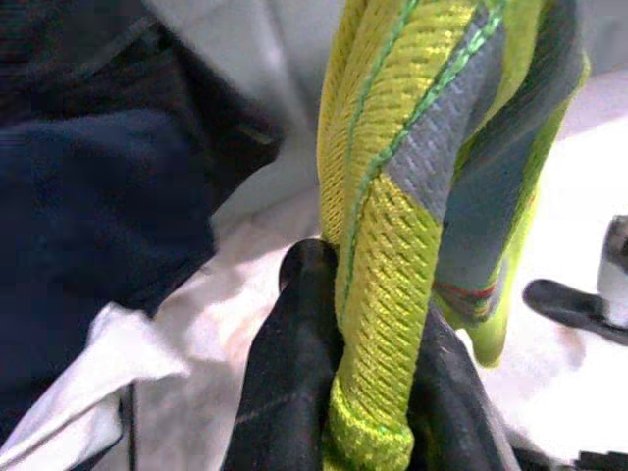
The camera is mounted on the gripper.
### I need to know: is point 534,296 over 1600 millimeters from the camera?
no

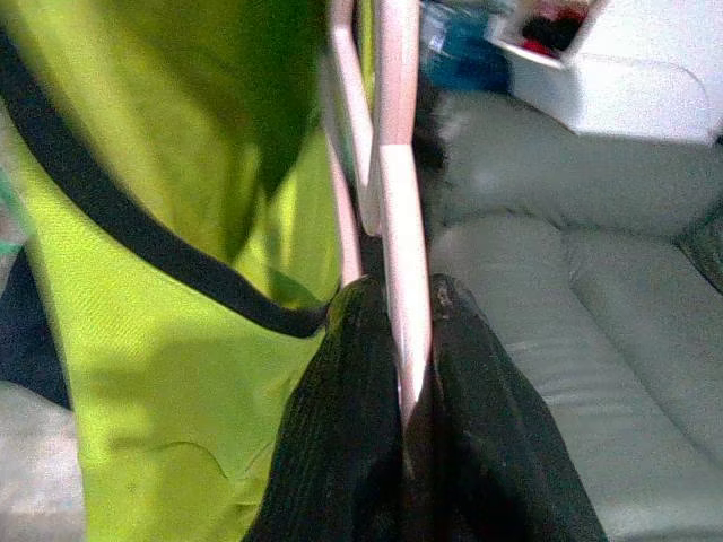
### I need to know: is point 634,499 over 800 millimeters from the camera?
no

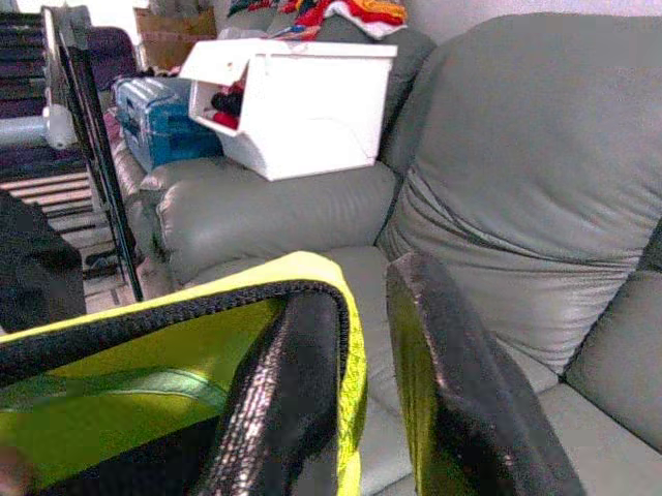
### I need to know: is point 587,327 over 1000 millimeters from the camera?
no

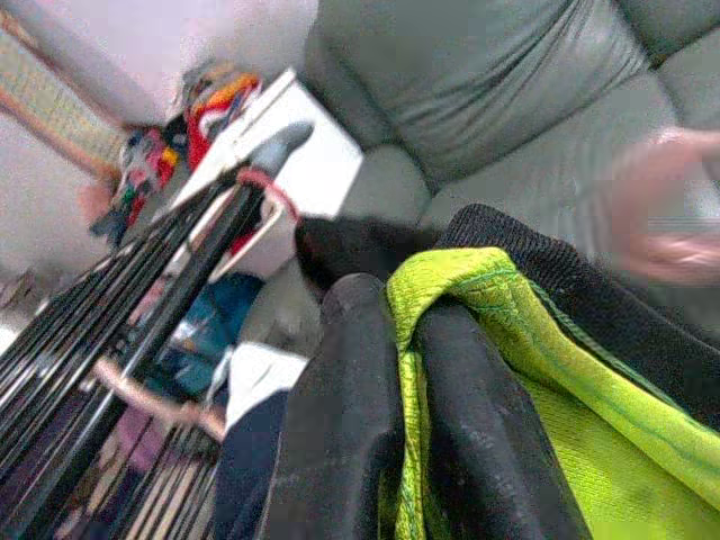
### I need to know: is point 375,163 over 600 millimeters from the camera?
yes

